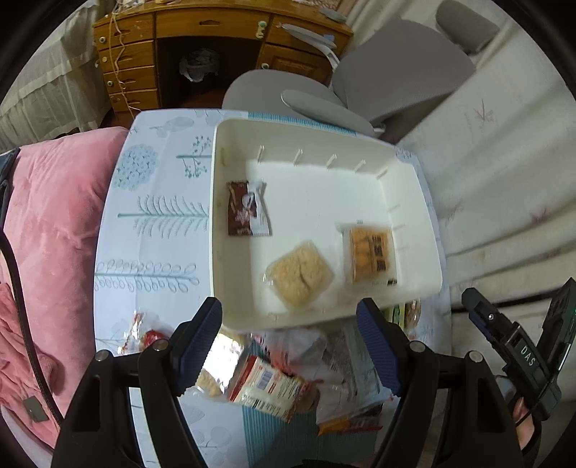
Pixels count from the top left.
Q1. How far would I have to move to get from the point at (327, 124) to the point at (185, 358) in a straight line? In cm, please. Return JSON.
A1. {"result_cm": 47.0}

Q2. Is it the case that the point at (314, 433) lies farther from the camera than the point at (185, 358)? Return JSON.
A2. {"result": true}

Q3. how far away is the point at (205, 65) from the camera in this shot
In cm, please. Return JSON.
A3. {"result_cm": 94.5}

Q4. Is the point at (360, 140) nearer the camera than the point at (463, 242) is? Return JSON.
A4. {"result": true}

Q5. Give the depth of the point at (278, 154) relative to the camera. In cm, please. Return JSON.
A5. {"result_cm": 32.2}

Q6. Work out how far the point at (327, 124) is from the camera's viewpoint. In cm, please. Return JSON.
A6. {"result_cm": 41.3}

